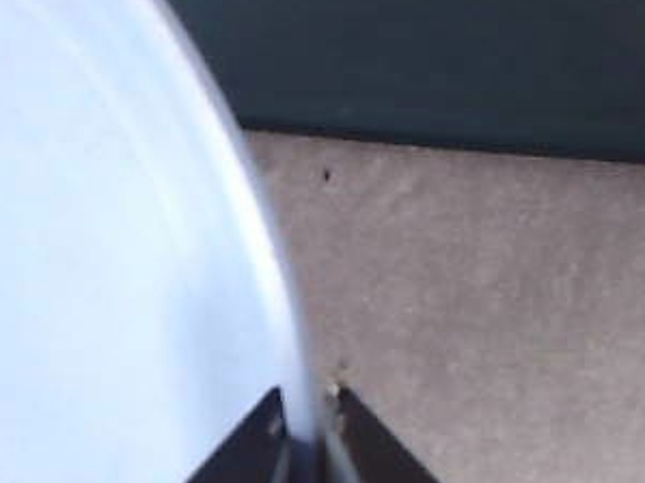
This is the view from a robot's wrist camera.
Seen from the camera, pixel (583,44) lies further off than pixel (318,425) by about 22.6 centimeters.
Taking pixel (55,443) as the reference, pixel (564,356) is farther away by 15.3 centimeters.
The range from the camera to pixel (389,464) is 10.6 centimeters.
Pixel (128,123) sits 14.2 centimeters from the camera.
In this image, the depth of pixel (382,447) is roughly 11.0 centimeters.
